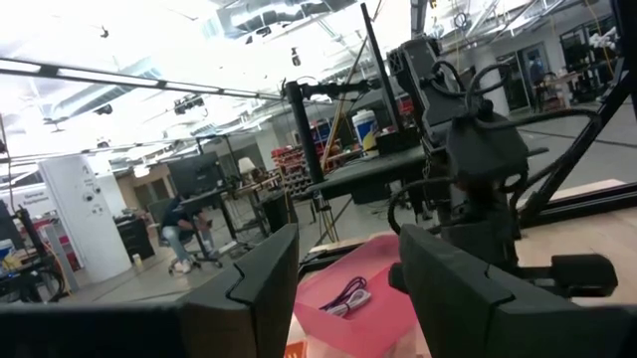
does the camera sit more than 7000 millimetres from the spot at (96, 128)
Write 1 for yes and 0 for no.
0
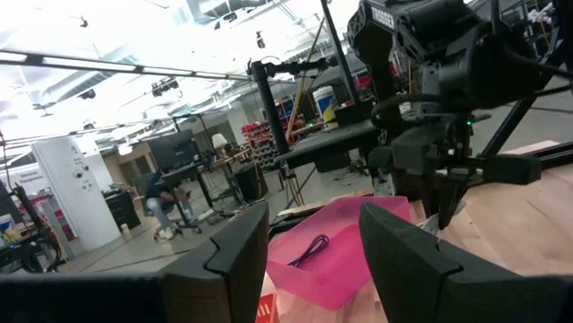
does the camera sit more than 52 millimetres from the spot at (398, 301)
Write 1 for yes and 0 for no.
1
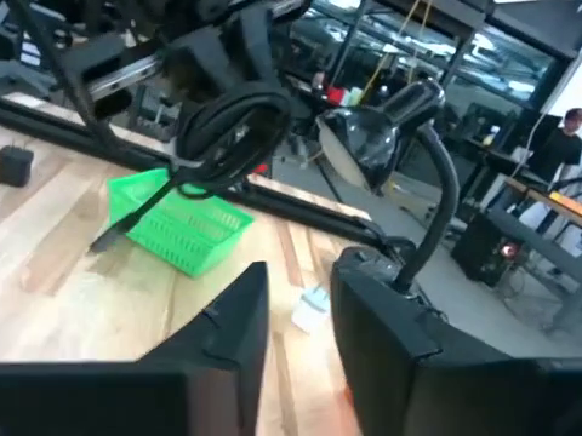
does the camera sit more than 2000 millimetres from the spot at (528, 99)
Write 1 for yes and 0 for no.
1
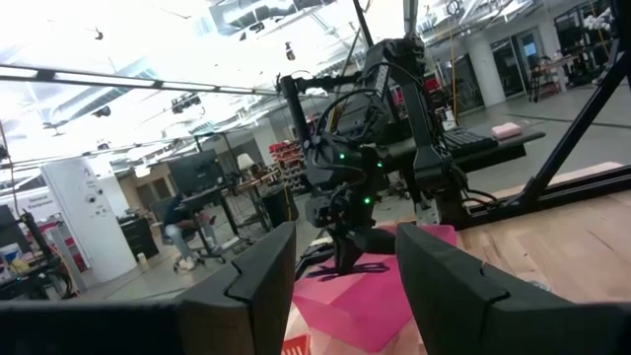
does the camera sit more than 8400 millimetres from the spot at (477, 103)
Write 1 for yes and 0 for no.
0
